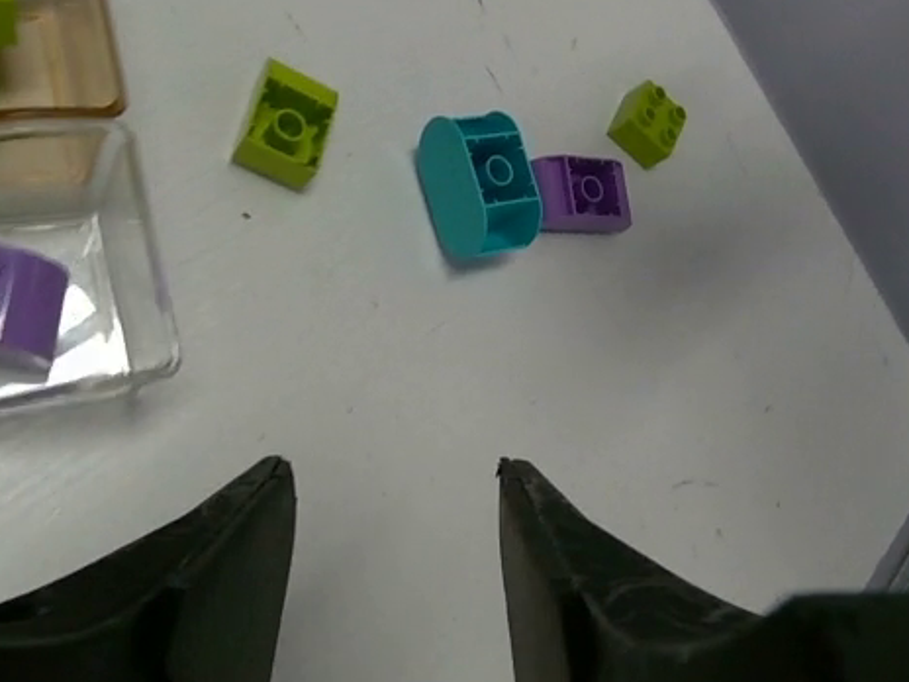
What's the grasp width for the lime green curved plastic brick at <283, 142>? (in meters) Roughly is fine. 0.03 m
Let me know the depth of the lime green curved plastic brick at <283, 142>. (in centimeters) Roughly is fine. 31 cm
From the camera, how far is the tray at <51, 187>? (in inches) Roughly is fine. 11 in
